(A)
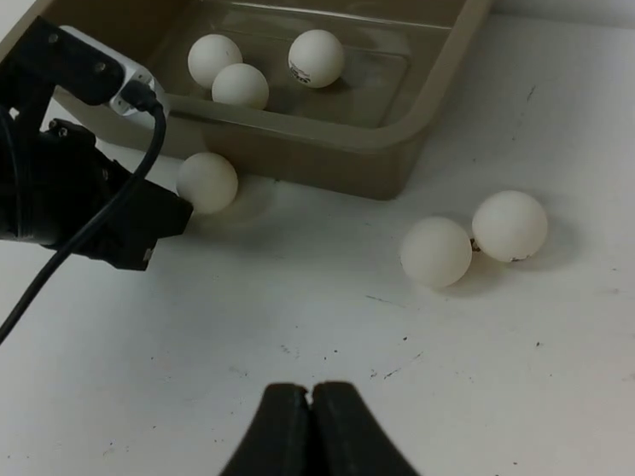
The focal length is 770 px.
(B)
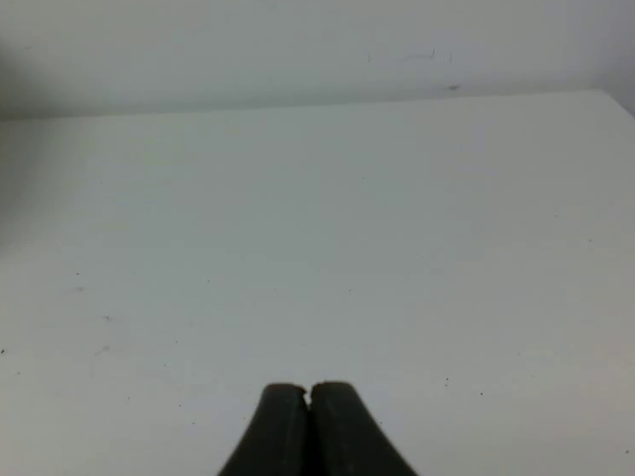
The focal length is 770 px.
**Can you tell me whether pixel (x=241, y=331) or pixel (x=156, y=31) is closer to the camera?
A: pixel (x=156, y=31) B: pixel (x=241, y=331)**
B

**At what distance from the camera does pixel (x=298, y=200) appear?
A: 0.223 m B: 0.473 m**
B

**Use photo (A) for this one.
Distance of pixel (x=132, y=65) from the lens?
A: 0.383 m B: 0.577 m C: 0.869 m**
A

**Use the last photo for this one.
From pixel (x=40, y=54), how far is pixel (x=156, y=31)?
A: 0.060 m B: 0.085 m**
B

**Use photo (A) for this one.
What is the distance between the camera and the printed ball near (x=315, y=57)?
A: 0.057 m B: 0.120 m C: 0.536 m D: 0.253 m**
C

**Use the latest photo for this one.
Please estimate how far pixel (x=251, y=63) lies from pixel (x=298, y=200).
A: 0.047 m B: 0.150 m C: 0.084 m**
B

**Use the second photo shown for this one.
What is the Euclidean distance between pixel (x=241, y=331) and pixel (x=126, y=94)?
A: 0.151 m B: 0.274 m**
B

